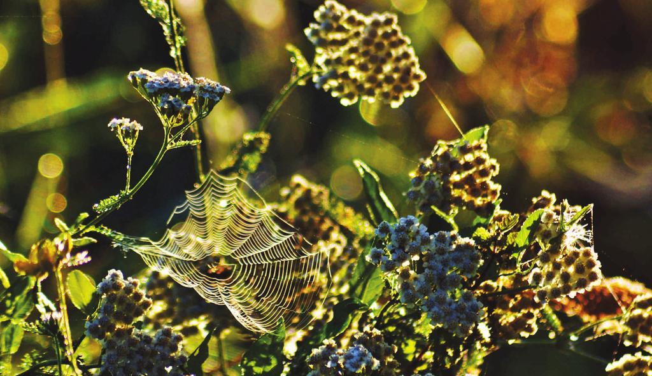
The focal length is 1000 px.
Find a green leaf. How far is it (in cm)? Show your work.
Location: (375, 195)
Edge pixels: (358, 159), (389, 222)
Span in the image = √((389 − 358)² + (222 − 159)²) = 70 px
Actual span ≈ 3.7 cm
Depth = focal length × actual span / span in the image = 1000 × 3.7 / 70 = 52.9 cm
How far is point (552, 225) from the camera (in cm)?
45.8
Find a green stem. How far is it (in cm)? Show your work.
Location: (132, 189)
Edge pixels: (75, 234), (187, 126)
Span in the image = √((187 − 75)² + (234 − 126)²) = 156 px
Actual span ≈ 7.7 cm
Depth = focal length × actual span / span in the image = 1000 × 7.7 / 156 = 49.4 cm
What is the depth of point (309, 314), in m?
0.521
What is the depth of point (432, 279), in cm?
45.2
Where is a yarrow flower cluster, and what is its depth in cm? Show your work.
Location: (431, 271)
Edge pixels: (384, 222), (478, 321)
Span in the image = √((478 − 384)² + (321 − 222)²) = 137 px
Actual span ≈ 6.2 cm
Depth = focal length × actual span / span in the image = 1000 × 6.2 / 137 = 45.3 cm
